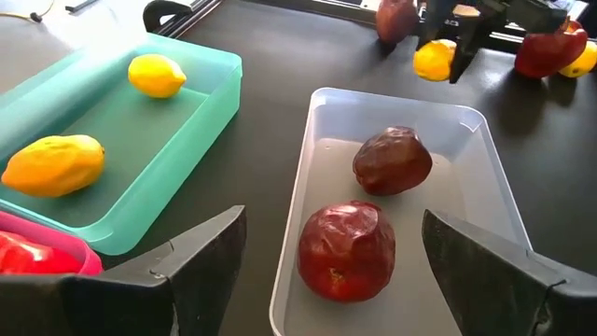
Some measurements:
Before grasping the dark red apple seen at (347,243), what lateral and vertical alignment move is needed?
Right by 0.8 inches; down by 2.2 inches.
In the direction the gripper is pointing, how far off is the dark red apple seen at (347,243)?
Around 2.9 inches.
Need the left-right offset of the yellow lemon seen at (57,166) wrt the fingertips.
Left by 8.9 inches.
Looking at this frame, how far are the fingertips from the teal basket seen at (156,134)?
Around 12.3 inches.
how much further forward from the jaw tips to the yellow lemon seen at (57,166)
Around 6.0 inches.
